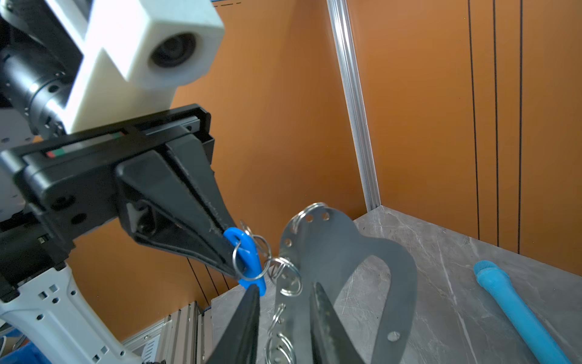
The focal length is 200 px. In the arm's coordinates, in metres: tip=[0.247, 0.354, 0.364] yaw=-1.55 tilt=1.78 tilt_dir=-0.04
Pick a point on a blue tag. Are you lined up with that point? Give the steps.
Blue tag: pixel (235, 235)
Where the gripper would land, going straight down: (281, 292)
Offset right in the picture ~ -0.021 m
Offset up in the picture ~ 0.021 m
Picture right, in the arm's axes = (cos(yaw), sin(yaw)) = (cos(-1.55), sin(-1.55)) = (0.021, -1.000)
Picture up, in the arm's axes = (-sin(yaw), cos(yaw)) = (1.000, 0.021)
Move = offset right * picture right + offset up * picture up = -0.021 * (0.021, -1.000) + 0.021 * (1.000, 0.021) = (0.021, 0.021) m
Goal = tip + move = (0.247, 0.354) + (0.021, 0.021) = (0.268, 0.375) m
Length of the move = sqrt(0.021**2 + 0.021**2) = 0.030 m
Lined up (within 0.02 m)? 0.030 >= 0.02, so no
